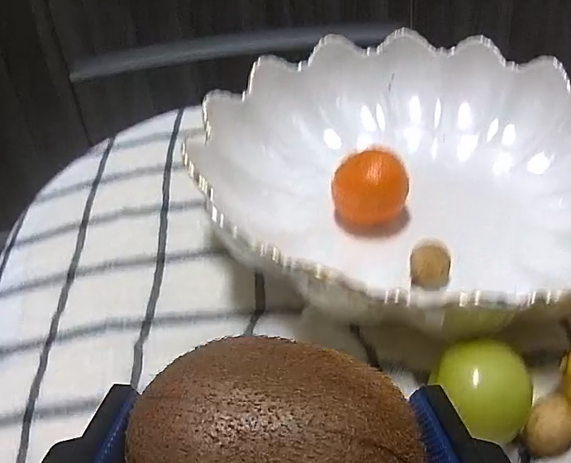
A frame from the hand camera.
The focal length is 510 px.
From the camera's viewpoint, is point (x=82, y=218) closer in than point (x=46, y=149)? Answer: yes
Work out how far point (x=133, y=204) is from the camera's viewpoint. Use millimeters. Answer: 364
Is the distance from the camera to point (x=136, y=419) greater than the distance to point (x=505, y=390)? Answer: no
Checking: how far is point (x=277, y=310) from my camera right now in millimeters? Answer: 274
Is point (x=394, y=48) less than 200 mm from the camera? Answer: no
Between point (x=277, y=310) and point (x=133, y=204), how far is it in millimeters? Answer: 155
